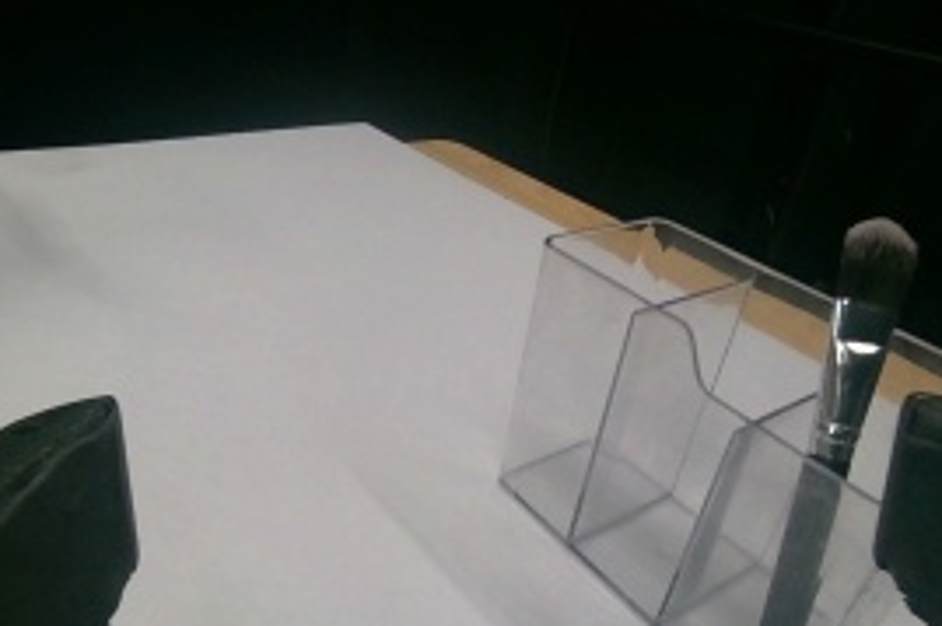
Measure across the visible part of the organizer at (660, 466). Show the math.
Actual size ≈ 11.5 cm
Opposite edges: (616, 592), (802, 287)
Size in pixels = √((802 − 616)² + (592 − 287)²) = 357 px
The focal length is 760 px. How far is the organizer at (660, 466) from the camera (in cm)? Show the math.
Distance from the camera = focal length × actual size ÷ size in pixels = 760 × 11.5 ÷ 357 = 24.5 cm
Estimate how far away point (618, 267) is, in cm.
26.8
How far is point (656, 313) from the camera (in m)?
0.213
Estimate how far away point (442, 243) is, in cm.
49.0
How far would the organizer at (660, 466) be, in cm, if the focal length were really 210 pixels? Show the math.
Distance from the camera = focal length × actual size ÷ size in pixels = 210 × 11.5 ÷ 357 = 6.8 cm
